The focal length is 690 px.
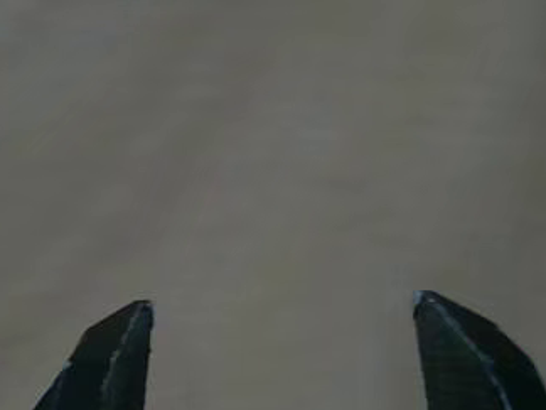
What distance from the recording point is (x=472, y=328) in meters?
0.092

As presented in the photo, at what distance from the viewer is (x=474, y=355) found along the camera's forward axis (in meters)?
0.088

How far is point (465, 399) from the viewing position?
0.285 feet

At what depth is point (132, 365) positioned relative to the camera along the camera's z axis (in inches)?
3.50
